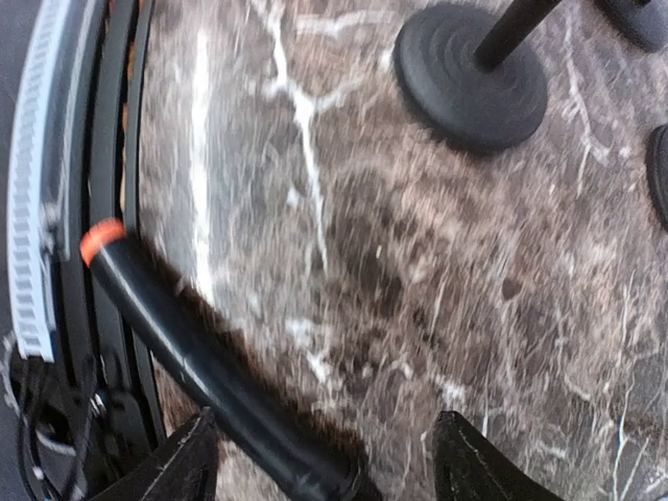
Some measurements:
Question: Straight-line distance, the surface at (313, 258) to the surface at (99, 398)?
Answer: 18.5 centimeters

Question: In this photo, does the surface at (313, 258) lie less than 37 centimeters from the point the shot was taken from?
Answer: yes

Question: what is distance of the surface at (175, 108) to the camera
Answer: 21.1 centimeters

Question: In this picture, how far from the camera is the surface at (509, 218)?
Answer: 21.7 centimeters

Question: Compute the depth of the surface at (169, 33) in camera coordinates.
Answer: 21.1 centimeters

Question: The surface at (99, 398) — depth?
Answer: 20.7 centimeters

